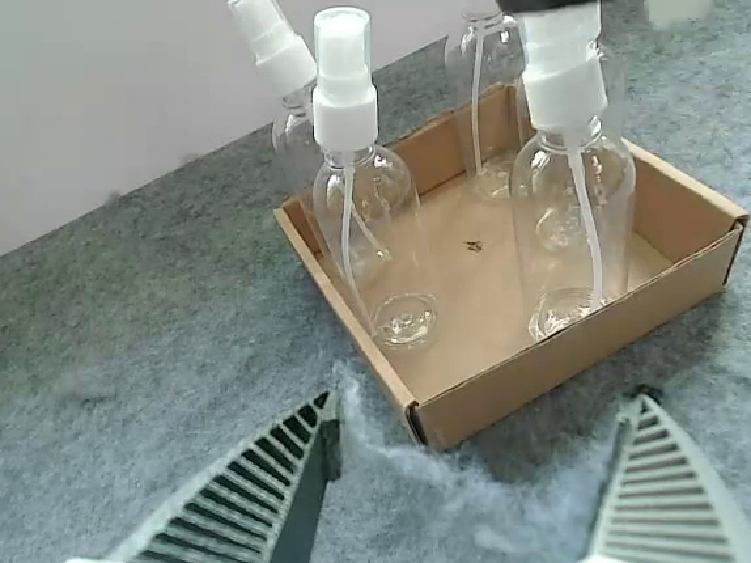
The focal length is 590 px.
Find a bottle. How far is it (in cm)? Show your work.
Pixel: (365, 199)
Opposite edges: (315, 193), (407, 167)
Size in the image = sqrt((407 - 315)^2 + (193 - 167)^2) = 96 px
True size: about 3.7 cm
Distance from the camera = focal length * true size / size in the image = 590 * 3.7 / 96 = 22.7 cm
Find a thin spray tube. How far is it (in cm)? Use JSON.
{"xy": [572, 147], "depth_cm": 18.6}
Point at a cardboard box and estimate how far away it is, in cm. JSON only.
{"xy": [491, 376], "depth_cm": 21.6}
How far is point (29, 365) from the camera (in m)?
0.35
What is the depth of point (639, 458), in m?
0.10
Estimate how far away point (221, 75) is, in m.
0.42
